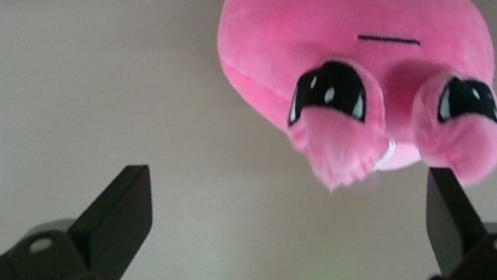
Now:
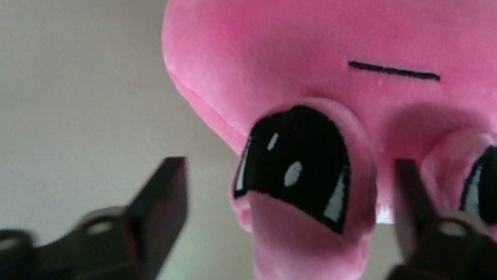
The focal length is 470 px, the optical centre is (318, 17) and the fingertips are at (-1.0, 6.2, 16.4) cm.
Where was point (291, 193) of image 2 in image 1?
[330, 104]
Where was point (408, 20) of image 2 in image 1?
[395, 6]
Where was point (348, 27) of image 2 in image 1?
[355, 13]
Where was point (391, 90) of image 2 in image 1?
[387, 52]
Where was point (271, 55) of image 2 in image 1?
[305, 37]
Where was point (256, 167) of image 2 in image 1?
[305, 99]
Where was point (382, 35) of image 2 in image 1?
[378, 17]
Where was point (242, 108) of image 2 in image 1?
[286, 78]
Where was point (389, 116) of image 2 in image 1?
[388, 69]
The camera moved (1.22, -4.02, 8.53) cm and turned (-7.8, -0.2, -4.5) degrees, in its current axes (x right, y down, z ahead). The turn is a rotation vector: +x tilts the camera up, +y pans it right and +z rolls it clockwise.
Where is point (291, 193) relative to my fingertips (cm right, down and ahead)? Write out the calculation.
In image 1: (330, 104)
Lens distortion: small
Without the rotation = (330, 104) rotated by (7.8, 0.2, 4.5) degrees = (327, 40)
Shift in y = 40 - 193 = -153 px
Pixels from centre = 40 - 17 = 23 px
Depth = (focal length × move down - pixels from centre × move ahead) / shift = (470 × (-4.02) - 23 × 8.53) / (-153) = (-1889.4 - 196.19) / (-153) = -2085.59 / (-153) = 13.6 cm
Right of the camera = (x - centre x) × depth / focal length = (291 - 318) × 13.6 / 470 = -0.8 cm
Down from the camera = (y - centre y) × depth / focal length = (193 - 17) × 13.6 / 470 = 5.1 cm
From the fingertips = (right, down, depth) - fingertips = (-0.8, 5.1, 13.6) - (-1.0, 6.2, 16.4) = (0.2, -1.1, -2.8) cm
Is that point where the fingertips would close? maybe
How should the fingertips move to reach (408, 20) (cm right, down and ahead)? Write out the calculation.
In image 1: (395, 6)
Lens distortion: small
Without the rotation = (395, 6) rotated by (7.8, 0.2, 4.5) degrees = (401, -52)
Shift in y = -52 - 20 = -72 px
Pixels from centre = -52 - 17 = -69 px
Depth = (focal length × move down - pixels from centre × move ahead) / shift = (470 × (-4.02) - (-69) × 8.53) / (-72) = (-1889.4 - (-588.57)) / (-72) = -1300.83 / (-72) = 18.1 cm
Right of the camera = (x - centre x) × depth / focal length = (408 - 318) × 18.1 / 470 = 3.5 cm
Down from the camera = (y - centre y) × depth / focal length = (20 - 17) × 18.1 / 470 = 0.1 cm
From the fingertips = (right, down, depth) - fingertips = (3.5, 0.1, 18.1) - (-1.0, 6.2, 16.4) = (4.5, -6.1, 1.7) cm
Is that point where the fingertips would close? no
